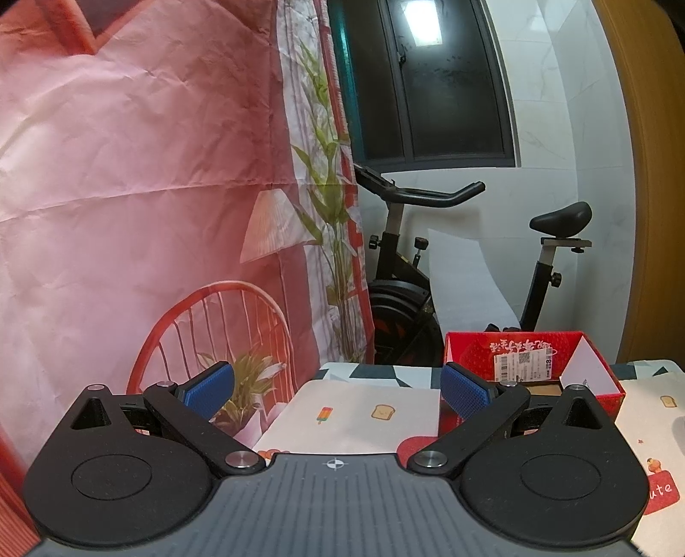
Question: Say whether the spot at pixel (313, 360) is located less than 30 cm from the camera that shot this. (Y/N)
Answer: N

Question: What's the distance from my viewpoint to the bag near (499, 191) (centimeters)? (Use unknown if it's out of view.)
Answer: unknown

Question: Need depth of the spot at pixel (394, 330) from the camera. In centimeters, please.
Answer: about 121.6 cm

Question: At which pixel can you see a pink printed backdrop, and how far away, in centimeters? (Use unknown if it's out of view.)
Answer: (128, 214), 30.4 cm

